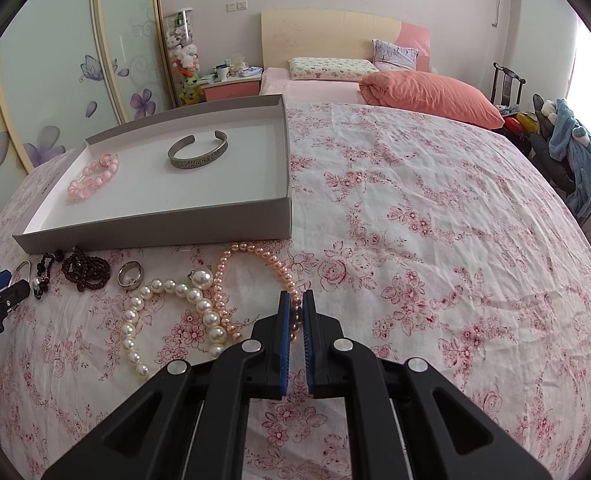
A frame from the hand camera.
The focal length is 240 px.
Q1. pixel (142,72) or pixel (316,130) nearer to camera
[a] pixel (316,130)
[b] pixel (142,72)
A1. a

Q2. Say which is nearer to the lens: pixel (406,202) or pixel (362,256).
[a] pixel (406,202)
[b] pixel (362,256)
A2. b

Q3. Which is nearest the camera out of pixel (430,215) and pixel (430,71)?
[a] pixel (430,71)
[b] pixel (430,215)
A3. b

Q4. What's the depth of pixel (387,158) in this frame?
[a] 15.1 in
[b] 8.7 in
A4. b

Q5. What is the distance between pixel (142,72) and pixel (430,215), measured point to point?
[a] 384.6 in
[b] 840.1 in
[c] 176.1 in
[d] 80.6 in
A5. d

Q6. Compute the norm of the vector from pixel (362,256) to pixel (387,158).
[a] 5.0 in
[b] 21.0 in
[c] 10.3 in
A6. a

